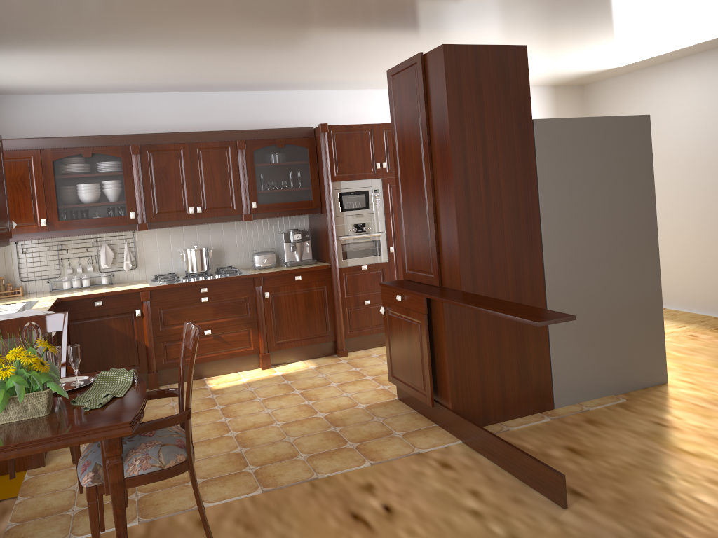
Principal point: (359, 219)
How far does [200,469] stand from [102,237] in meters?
2.67

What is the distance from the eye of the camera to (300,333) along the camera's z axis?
210 inches

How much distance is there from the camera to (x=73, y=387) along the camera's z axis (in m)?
2.30

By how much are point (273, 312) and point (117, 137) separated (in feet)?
6.26

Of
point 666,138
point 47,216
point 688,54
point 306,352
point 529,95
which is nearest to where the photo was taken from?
point 529,95

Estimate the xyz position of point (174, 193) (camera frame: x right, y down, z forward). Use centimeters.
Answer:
(-151, -21, 508)

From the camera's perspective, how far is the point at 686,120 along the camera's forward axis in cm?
592

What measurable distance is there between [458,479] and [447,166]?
165cm

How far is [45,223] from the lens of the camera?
4.73 m

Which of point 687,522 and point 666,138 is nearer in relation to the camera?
point 687,522

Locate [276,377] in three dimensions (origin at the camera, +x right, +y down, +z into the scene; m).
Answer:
(-0.66, 1.26, 4.94)

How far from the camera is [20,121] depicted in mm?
5088

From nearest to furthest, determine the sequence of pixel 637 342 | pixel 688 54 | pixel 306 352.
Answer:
1. pixel 637 342
2. pixel 306 352
3. pixel 688 54

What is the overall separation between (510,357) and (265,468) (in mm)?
1512

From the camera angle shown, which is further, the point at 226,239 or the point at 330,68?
the point at 226,239

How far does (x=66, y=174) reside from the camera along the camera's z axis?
15.7ft

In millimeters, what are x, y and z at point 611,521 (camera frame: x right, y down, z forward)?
(1012, 1214, 2489)

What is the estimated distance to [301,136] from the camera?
5483 millimetres

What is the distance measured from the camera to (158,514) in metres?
2.84

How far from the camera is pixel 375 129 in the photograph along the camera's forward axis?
559cm

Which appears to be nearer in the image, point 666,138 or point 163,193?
point 163,193

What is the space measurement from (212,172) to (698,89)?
177 inches

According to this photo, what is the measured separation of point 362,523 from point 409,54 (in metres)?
3.39
